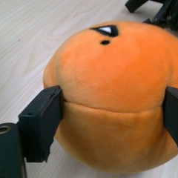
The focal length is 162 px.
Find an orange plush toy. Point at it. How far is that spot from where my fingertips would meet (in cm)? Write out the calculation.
Where the fingertips would meet: pixel (110, 99), depth ≈ 11.4 cm
Orange plush toy: pixel (129, 92), depth ≈ 9.4 cm
Forward = object depth − fingertip depth = 9.4 − 11.4 = -2.0 cm
Right of the fingertips ≈ 0.9 cm
Down from the fingertips ≈ -0.6 cm
Total distance = √(forward² + right² + down²) = √((-2.0)² + 0.9² + (-0.6)²) = 2.3 cm
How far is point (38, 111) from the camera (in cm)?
6.8
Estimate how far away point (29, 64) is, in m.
0.235
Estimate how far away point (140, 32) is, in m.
0.112
